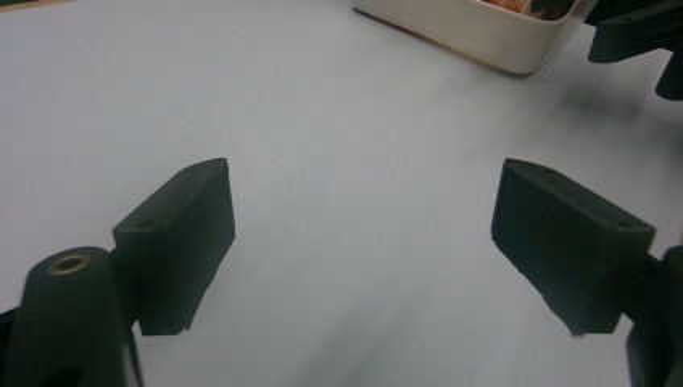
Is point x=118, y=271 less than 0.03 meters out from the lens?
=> No
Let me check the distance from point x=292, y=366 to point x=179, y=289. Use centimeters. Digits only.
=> 8
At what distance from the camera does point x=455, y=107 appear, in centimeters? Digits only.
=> 28
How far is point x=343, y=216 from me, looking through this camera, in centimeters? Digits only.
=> 19
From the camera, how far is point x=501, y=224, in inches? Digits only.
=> 4
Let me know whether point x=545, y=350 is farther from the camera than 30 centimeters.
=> No
